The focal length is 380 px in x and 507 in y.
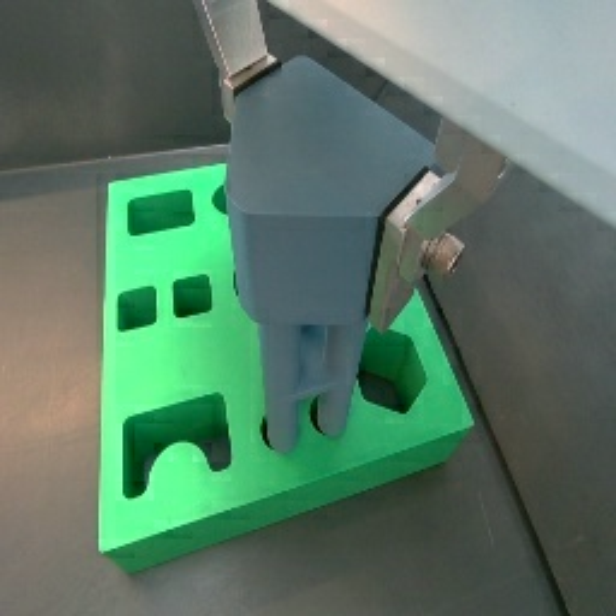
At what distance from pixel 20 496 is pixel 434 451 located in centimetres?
28.0

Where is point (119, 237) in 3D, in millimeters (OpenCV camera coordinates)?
(-144, -42, 297)

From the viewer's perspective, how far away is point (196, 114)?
16.46 inches

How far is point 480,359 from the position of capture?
12.09 inches

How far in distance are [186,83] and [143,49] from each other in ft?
0.152

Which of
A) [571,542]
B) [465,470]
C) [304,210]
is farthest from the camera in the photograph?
[465,470]

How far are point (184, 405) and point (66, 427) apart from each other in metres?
0.106

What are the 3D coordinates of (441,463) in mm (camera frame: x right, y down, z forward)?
(106, 88, 282)

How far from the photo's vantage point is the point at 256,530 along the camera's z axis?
251 mm

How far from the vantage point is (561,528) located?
24.6 cm

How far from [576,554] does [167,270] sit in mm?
314

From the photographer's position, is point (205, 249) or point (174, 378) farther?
point (205, 249)

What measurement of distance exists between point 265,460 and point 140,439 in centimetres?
8.8

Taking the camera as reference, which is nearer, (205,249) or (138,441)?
(138,441)

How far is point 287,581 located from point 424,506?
0.104 metres

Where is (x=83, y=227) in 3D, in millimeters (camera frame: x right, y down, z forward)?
(-213, -59, 364)

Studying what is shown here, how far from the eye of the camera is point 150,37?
0.369 metres

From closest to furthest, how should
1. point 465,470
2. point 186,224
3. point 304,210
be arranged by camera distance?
1. point 304,210
2. point 465,470
3. point 186,224

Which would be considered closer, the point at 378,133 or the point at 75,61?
the point at 378,133

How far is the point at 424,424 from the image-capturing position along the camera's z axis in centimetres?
24.1

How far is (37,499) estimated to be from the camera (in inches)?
9.85

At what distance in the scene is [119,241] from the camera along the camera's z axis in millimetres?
294

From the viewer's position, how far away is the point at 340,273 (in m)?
0.126
